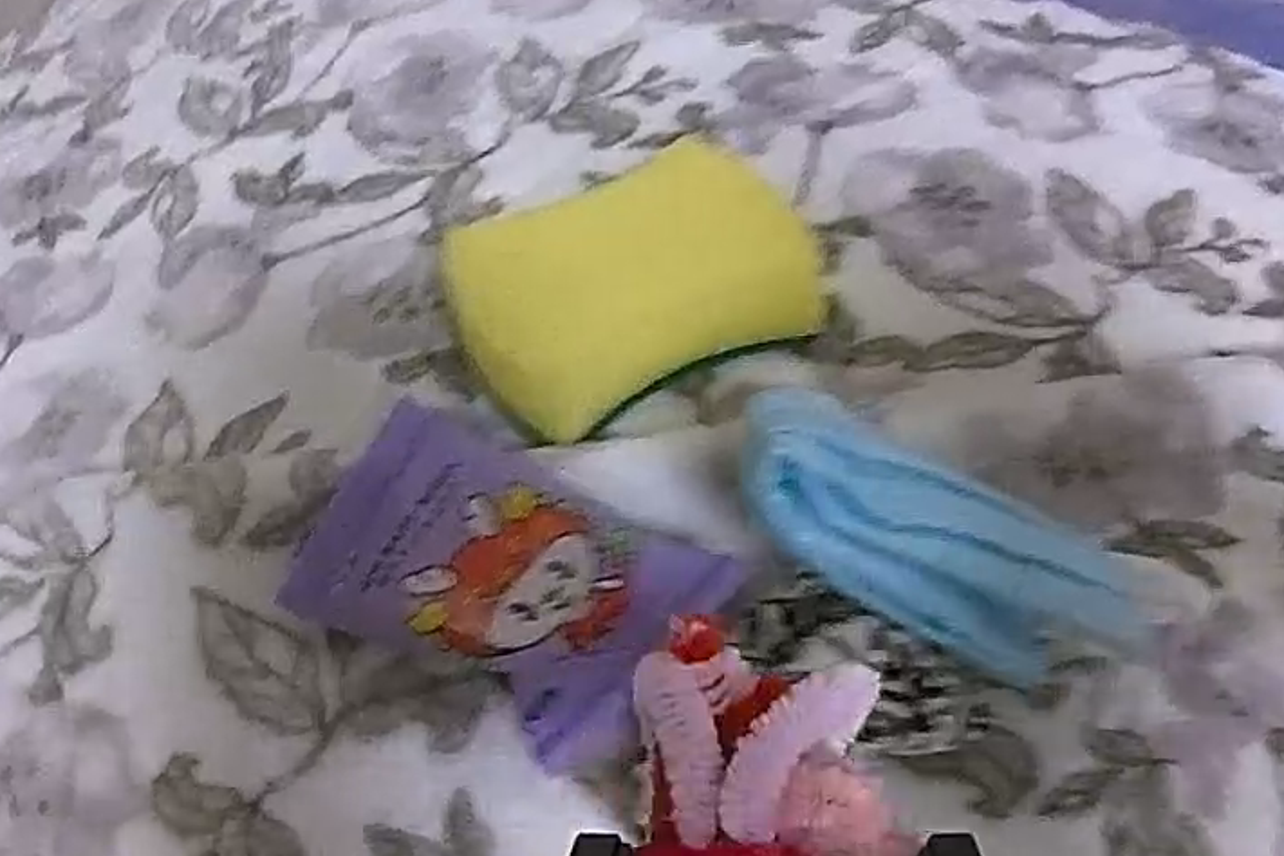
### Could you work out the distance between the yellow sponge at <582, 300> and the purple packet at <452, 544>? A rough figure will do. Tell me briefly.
~8 centimetres

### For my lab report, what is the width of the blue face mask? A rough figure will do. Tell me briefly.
3 centimetres, roughly.

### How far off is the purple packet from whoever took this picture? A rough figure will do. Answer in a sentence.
The depth is 26 centimetres.

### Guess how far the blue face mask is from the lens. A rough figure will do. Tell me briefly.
Close to 22 centimetres.

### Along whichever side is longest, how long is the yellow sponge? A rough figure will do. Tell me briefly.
About 10 centimetres.

